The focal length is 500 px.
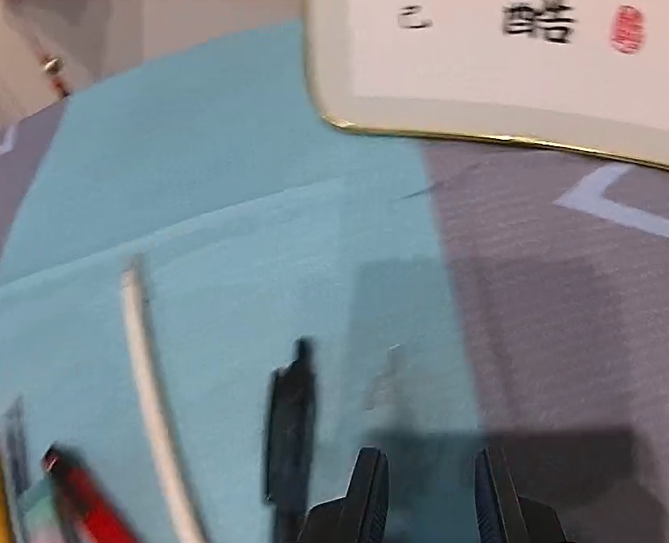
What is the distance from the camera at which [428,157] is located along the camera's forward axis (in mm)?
207

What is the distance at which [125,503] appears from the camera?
0.156 metres

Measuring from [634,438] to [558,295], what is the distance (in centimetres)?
5.6

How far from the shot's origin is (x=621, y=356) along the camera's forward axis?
14.1 centimetres

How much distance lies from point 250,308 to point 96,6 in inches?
20.13

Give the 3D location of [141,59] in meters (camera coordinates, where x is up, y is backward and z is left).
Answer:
(0.265, -0.547, 0.250)

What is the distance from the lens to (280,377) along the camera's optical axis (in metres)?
0.166

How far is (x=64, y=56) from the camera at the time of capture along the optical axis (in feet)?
1.734

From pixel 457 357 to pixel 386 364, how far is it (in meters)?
0.024

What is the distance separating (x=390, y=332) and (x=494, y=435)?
0.050 meters

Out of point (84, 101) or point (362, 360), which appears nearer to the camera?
point (362, 360)

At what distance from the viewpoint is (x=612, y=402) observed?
134 millimetres

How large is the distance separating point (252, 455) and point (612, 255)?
5.79 inches

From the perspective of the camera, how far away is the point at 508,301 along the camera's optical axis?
0.532 ft

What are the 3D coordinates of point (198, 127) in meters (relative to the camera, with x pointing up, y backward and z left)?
(0.081, -0.263, 0.078)

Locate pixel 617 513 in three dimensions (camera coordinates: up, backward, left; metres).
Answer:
(-0.071, -0.115, -0.081)

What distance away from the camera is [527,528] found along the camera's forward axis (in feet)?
0.252

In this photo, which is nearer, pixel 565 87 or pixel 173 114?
pixel 565 87

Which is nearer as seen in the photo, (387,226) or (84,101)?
(387,226)

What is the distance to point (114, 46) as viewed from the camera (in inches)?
20.75

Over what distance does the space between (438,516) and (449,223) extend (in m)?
0.107

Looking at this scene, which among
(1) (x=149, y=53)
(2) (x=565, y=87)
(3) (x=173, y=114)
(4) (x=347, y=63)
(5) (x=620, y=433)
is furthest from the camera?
(1) (x=149, y=53)

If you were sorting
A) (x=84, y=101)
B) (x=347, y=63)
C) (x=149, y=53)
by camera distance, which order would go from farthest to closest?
(x=149, y=53), (x=84, y=101), (x=347, y=63)
